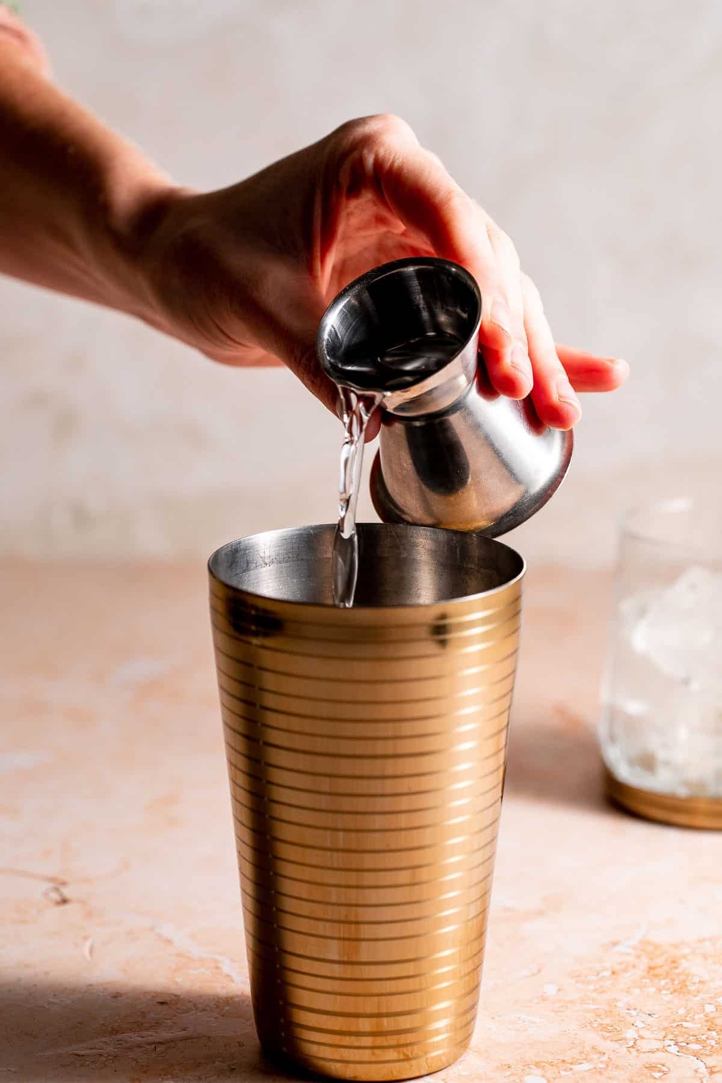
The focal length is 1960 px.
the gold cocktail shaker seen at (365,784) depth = 20 inches
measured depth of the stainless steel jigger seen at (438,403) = 22 inches
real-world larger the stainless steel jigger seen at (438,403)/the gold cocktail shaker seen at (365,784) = the gold cocktail shaker
